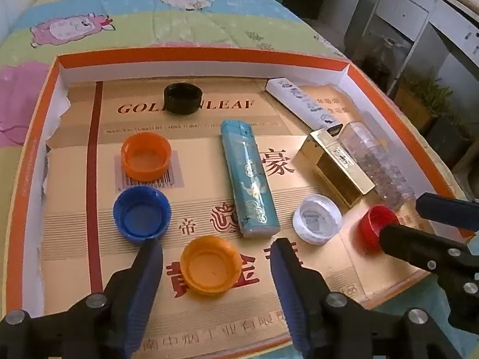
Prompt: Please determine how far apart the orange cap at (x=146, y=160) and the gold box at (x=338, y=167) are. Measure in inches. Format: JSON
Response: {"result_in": 5.0}

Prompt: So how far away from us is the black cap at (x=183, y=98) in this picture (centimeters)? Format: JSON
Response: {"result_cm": 21.3}

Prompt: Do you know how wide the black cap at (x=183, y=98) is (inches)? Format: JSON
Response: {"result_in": 1.2}

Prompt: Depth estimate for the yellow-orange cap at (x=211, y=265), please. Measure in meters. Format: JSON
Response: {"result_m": 0.138}

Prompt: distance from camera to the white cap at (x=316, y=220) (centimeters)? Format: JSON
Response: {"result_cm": 17.0}

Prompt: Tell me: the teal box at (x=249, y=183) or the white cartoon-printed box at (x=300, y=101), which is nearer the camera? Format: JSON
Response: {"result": "teal box"}

